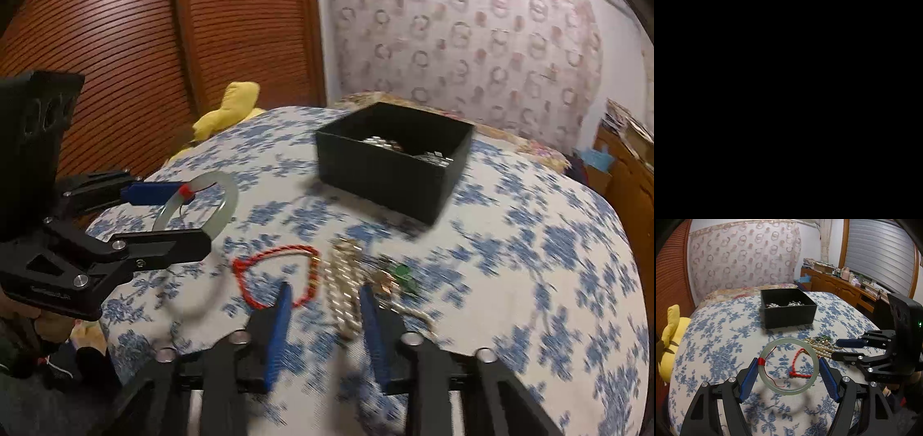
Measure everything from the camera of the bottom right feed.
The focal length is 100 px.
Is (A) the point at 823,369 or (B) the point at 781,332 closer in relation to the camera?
(A) the point at 823,369

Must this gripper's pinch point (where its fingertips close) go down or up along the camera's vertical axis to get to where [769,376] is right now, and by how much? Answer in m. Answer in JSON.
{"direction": "down", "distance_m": 0.037}

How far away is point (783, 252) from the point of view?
1625 mm

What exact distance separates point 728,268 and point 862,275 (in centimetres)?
244.6

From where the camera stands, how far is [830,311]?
13.72 inches

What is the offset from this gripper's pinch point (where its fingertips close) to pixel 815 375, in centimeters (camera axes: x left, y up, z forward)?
(-3.0, -1.5, -2.2)

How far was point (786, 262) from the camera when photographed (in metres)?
1.813

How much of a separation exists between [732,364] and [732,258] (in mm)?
2083

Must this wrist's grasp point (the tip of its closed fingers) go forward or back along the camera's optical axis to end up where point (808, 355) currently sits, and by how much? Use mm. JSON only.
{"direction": "forward", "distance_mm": 65}

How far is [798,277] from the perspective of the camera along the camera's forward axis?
2.185m

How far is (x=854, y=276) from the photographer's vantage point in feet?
4.118

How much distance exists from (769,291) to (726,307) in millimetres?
168

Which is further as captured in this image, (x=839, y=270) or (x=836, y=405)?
(x=839, y=270)

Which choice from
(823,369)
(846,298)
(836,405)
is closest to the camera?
(823,369)

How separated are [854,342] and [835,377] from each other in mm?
115

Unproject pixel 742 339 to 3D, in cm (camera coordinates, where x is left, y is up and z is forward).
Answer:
(10.3, -1.6, 20.9)

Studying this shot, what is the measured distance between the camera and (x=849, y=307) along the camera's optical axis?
41.0 centimetres

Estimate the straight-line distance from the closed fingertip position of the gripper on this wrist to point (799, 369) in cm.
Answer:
5.4

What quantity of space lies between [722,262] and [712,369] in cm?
209.4

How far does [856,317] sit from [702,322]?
54.9 cm

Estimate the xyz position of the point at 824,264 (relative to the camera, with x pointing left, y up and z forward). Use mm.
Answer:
(-613, 1196, 1443)

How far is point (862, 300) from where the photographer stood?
3.453 feet

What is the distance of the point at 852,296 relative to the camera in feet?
3.849

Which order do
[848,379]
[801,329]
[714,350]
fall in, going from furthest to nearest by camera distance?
[801,329], [714,350], [848,379]

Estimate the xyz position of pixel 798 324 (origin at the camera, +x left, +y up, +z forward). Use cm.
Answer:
(-2.3, 2.1, 26.4)

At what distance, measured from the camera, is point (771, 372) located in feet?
0.530

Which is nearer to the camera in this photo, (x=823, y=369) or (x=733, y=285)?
(x=823, y=369)
